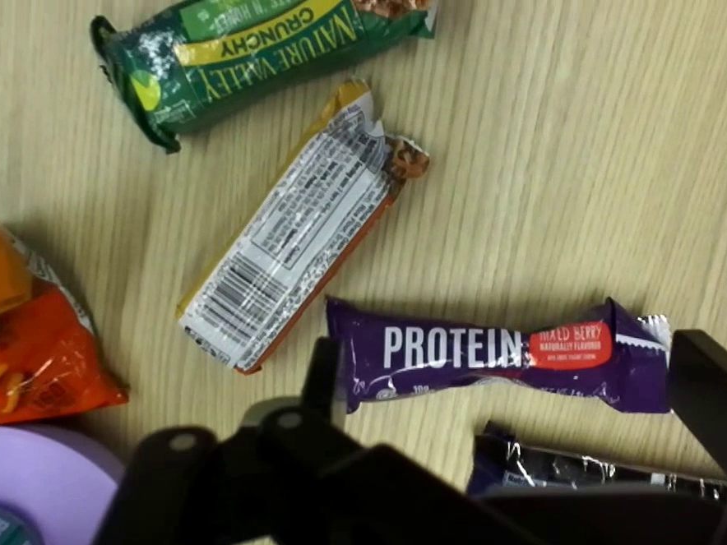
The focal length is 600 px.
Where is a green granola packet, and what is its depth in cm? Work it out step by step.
Pixel: (215, 52)
Endpoints: (116, 88), (434, 28)
Apparent size = sqrt((434 - 116)^2 + (88 - 28)^2) = 324 px
Actual size ≈ 11.8 cm
Distance from the camera = focal length * actual size / apparent size = 600 * 11.8 / 324 = 21.9 cm
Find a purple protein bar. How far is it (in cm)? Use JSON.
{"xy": [409, 356], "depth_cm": 24.6}
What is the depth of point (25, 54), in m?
0.239
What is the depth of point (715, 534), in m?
0.077
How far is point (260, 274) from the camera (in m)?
0.236
